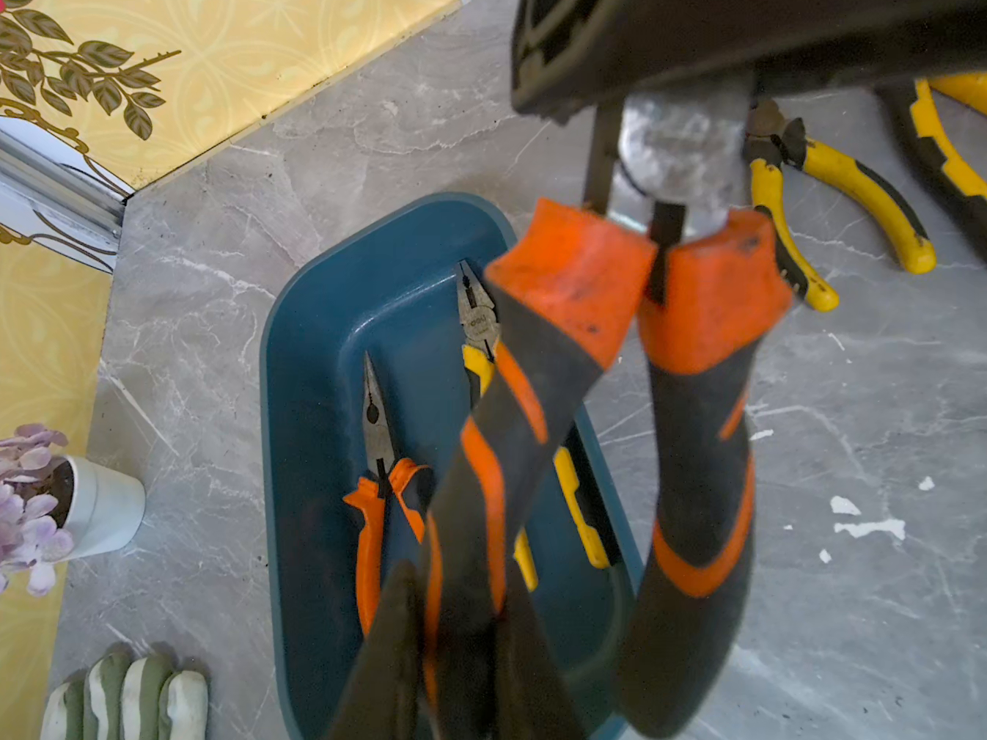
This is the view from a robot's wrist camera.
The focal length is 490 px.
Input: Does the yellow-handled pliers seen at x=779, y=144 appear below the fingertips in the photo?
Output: No.
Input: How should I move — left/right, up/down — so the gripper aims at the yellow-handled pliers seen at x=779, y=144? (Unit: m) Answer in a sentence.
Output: Before approaching the yellow-handled pliers seen at x=779, y=144, the arm must first move 0.181 m to the right and 0.042 m up.
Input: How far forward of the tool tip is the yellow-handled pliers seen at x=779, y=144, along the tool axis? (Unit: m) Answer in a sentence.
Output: The gripper's remaining advance to be level with the yellow-handled pliers seen at x=779, y=144 is 0.212 m.
